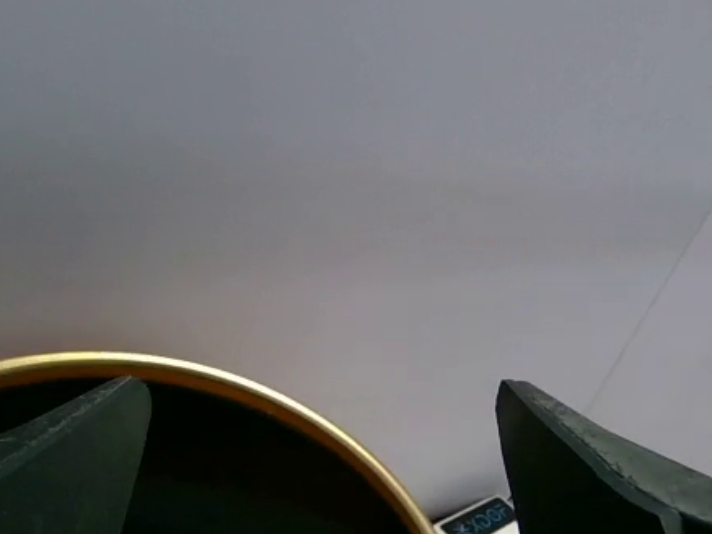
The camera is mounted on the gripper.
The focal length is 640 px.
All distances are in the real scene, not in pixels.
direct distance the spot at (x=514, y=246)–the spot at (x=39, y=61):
331mm
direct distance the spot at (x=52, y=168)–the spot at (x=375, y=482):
179mm
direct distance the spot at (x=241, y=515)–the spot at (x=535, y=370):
370mm
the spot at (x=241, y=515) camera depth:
281mm
